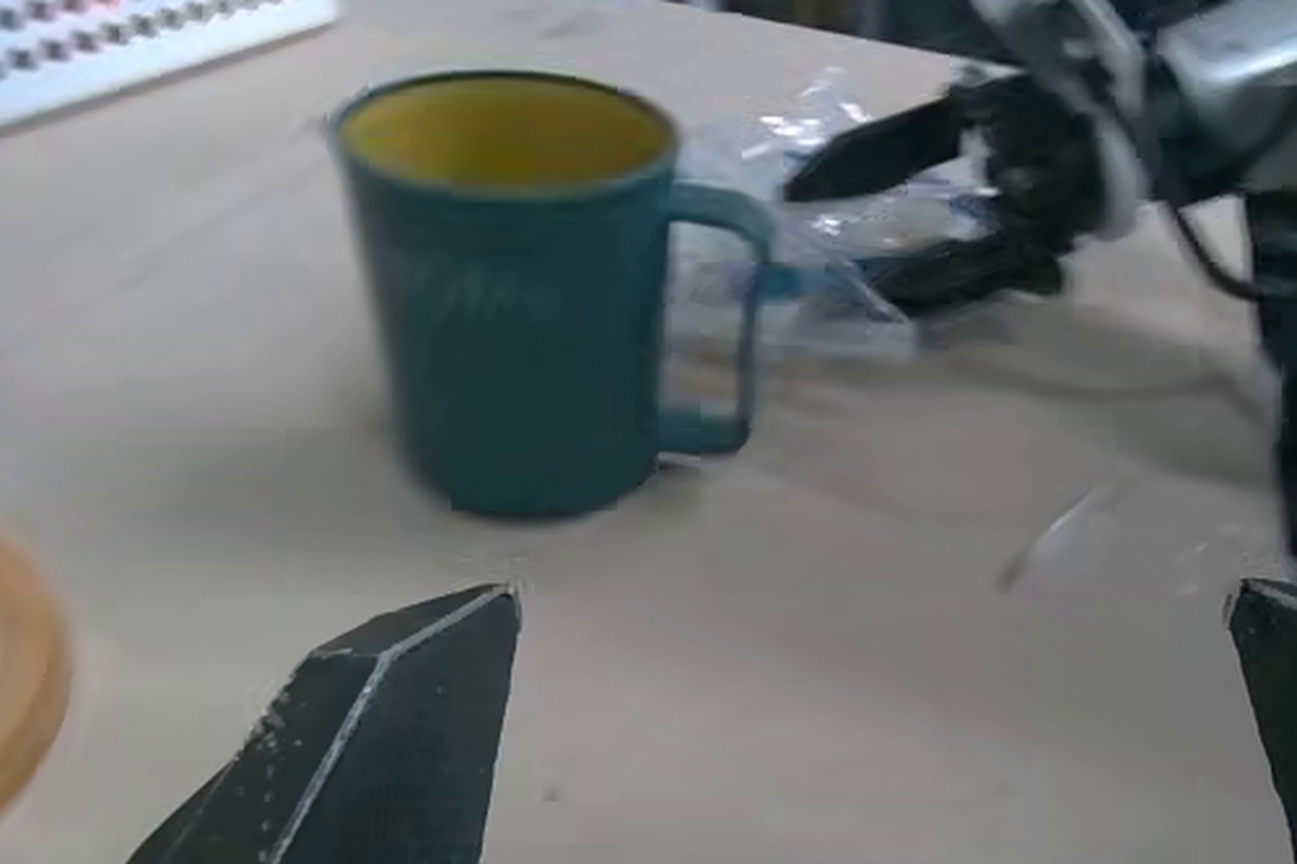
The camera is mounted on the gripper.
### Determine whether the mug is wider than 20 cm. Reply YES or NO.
NO

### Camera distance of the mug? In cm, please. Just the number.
23.7

